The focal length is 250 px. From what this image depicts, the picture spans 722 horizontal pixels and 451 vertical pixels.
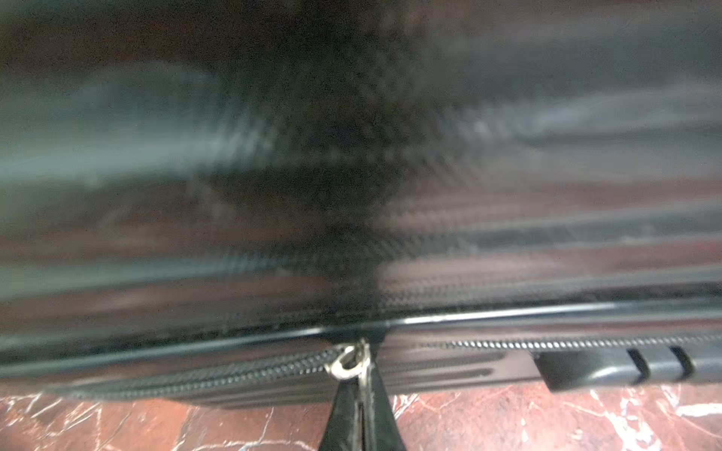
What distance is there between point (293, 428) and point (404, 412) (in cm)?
7.0

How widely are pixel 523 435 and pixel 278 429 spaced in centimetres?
14.9

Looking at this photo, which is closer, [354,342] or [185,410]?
[354,342]

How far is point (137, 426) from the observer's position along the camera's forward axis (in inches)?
6.52

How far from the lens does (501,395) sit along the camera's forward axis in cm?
16.1

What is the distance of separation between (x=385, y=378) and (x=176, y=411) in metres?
0.151

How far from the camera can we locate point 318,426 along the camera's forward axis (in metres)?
0.158

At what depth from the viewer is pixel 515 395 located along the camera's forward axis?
0.161m

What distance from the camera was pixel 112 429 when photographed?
16.6 centimetres

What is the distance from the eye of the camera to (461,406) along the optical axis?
0.522ft

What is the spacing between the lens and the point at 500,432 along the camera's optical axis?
0.492 feet

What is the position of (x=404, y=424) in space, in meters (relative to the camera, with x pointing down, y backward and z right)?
(0.115, -0.156, 0.027)

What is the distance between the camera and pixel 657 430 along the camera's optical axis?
0.478 ft

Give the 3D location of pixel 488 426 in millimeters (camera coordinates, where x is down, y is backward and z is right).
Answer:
(114, -152, 77)

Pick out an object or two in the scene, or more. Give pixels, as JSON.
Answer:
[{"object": "zipper", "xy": [548, 344]}]

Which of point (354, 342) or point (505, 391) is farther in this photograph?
point (505, 391)

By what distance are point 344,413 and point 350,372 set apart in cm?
1.3
